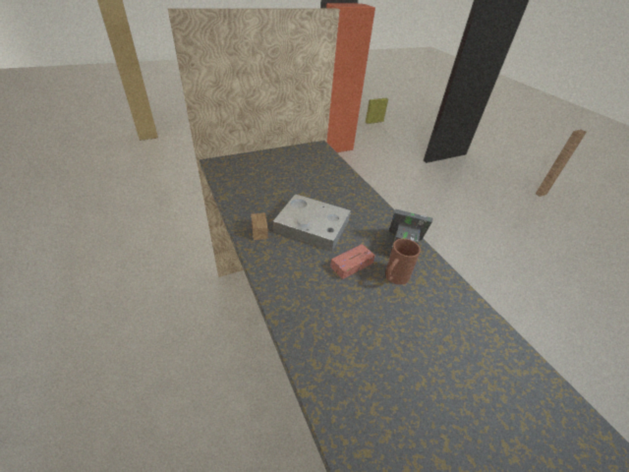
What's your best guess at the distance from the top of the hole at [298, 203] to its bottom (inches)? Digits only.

0.4

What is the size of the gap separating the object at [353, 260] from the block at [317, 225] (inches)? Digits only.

1.8

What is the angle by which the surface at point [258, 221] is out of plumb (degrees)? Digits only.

90

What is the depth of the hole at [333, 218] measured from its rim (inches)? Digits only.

0.3

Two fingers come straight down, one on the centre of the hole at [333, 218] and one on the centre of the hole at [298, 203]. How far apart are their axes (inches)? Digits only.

4.9

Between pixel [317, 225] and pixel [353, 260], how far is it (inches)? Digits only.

6.2

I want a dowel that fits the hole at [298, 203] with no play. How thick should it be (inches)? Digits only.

2.1

